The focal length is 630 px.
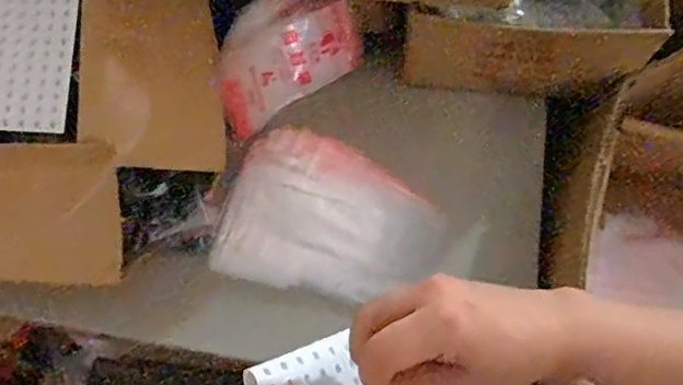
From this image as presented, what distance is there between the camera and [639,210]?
68.4 cm

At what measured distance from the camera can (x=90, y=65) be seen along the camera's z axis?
1.687 ft

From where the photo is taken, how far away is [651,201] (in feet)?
2.21

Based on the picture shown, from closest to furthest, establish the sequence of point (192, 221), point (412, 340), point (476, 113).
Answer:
1. point (412, 340)
2. point (192, 221)
3. point (476, 113)

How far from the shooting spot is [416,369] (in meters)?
0.35

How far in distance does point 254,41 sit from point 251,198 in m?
0.16

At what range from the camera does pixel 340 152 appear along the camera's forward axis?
2.056 ft

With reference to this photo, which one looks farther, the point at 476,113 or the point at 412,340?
the point at 476,113

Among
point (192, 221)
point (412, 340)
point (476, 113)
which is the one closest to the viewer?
point (412, 340)

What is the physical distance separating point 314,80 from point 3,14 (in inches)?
11.48

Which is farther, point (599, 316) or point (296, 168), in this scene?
point (296, 168)

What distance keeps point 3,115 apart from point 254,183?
0.22m

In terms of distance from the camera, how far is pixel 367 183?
612mm

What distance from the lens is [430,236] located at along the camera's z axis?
0.61m

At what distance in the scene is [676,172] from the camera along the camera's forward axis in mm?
644

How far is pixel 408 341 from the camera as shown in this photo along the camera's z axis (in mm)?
345

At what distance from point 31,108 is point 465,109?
0.40 metres

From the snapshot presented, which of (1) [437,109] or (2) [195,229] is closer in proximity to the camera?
(2) [195,229]

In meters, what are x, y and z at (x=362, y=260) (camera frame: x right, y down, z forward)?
(0.020, 0.064, 0.594)

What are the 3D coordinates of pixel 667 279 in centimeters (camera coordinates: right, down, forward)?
(35.6, 9.5, 68.8)

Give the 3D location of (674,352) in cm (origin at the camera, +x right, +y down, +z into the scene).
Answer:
(19.3, 9.3, 36.5)

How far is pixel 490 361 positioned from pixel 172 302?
0.34 metres

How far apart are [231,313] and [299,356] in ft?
0.64
